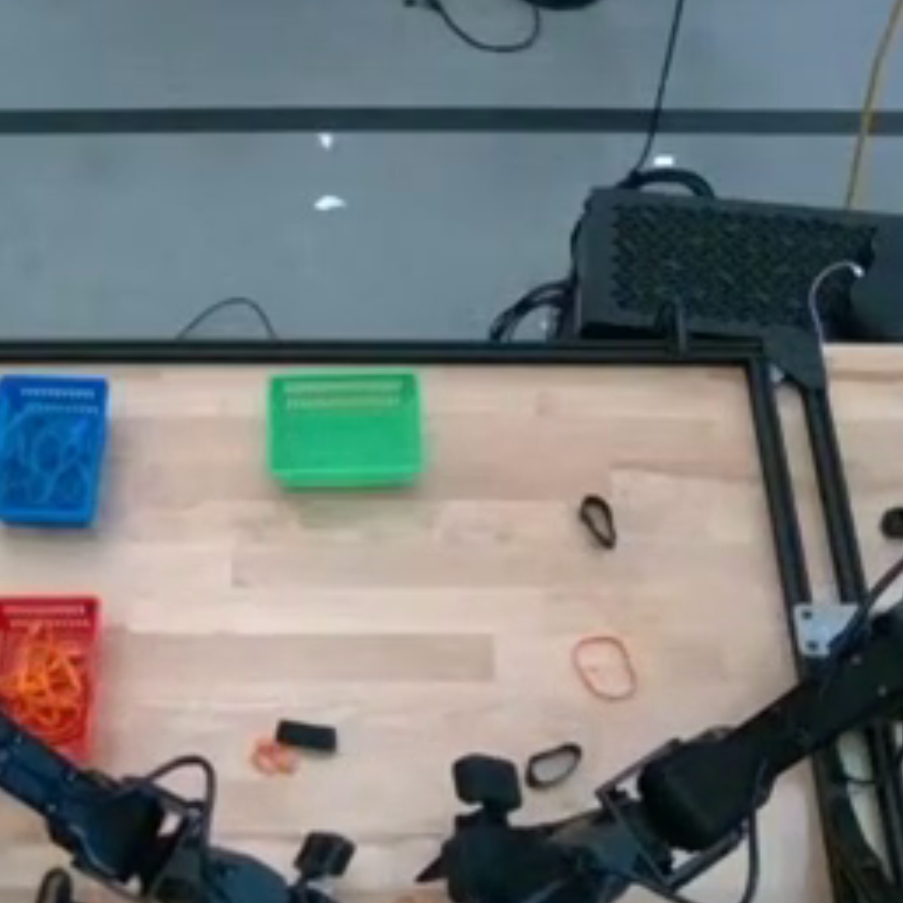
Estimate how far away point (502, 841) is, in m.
0.80
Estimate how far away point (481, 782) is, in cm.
86.0
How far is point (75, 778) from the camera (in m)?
0.77
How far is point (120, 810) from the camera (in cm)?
80.6
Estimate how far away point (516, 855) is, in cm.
79.9
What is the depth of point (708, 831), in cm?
72.9
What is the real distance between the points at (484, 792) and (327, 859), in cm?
14.3
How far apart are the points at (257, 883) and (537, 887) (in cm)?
19.5
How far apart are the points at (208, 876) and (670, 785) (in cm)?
31.9
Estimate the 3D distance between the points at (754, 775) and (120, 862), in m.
0.44
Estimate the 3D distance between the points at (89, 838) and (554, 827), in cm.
33.5
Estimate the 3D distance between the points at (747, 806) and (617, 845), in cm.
8.6
